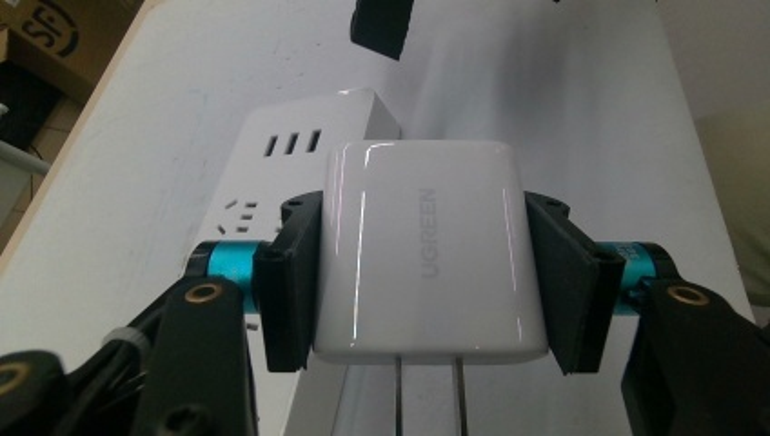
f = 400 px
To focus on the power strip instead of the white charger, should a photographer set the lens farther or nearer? farther
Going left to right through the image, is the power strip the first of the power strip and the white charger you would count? yes
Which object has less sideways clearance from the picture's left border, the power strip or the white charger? the power strip
